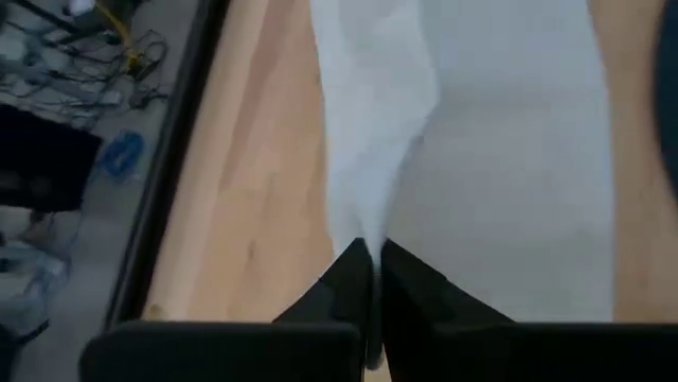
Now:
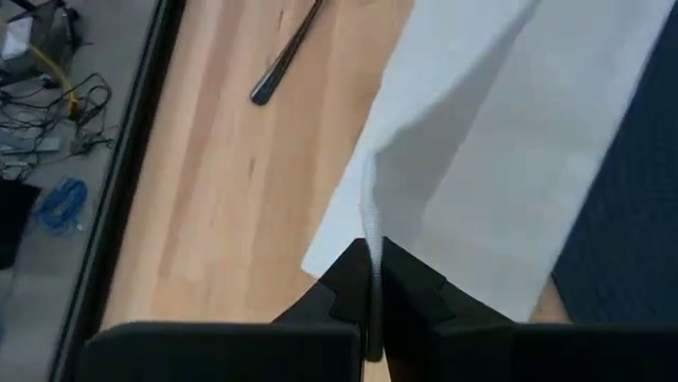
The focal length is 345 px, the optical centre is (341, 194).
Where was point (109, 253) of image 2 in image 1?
[173, 165]
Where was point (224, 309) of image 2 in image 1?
[283, 217]
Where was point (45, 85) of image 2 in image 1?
[108, 41]
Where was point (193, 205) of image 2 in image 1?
[256, 119]
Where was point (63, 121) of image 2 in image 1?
[123, 76]
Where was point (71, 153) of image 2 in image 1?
[130, 107]
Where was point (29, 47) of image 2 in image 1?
[95, 3]
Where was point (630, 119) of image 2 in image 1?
out of view
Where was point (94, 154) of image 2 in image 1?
[151, 109]
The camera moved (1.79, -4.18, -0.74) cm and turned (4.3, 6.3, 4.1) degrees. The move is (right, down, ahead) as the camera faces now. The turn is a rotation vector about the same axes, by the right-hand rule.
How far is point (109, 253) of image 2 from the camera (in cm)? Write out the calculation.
Match in image 1: (173, 165)
Lens distortion: small
Corrected for the turn = (173, 165) rotated by (-4.3, -6.3, -4.1) degrees = (123, 204)
Parallax in y = 204 − 253 = -49 px
Pixels from centre = 204 − 194 = 10 px
Depth = (focal length × move down − pixels from centre × move ahead) ÷ parallax = (345 × (-4.18) − 10 × (-0.74)) ÷ (-49) = (-1442.1 − (-7.4)) ÷ (-49) = -1434.7 ÷ (-49) = 29.3 cm
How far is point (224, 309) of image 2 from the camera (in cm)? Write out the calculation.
Match in image 1: (283, 217)
Lens distortion: small
Corrected for the turn = (283, 217) rotated by (-4.3, -6.3, -4.1) degrees = (245, 250)
Parallax in y = 250 − 309 = -59 px
Pixels from centre = 250 − 194 = 56 px
Depth = (focal length × move down − pixels from centre × move ahead) ÷ parallax = (345 × (-4.18) − 56 × (-0.74)) ÷ (-59) = (-1442.1 − (-41.44)) ÷ (-59) = -1400.66 ÷ (-59) = 23.7 cm
